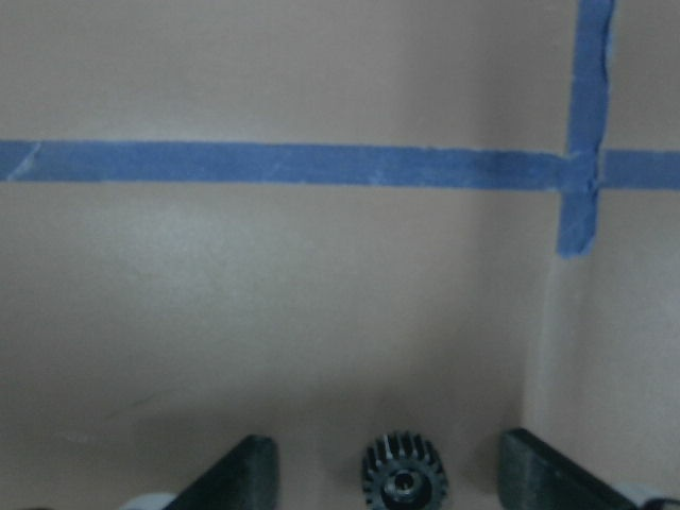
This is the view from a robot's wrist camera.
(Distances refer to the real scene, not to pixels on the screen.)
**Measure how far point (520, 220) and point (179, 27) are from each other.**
Approx. 9.7 centimeters.

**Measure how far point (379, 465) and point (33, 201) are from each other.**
Approx. 11.1 centimeters.

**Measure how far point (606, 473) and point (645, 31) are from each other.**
Approx. 11.8 centimeters.

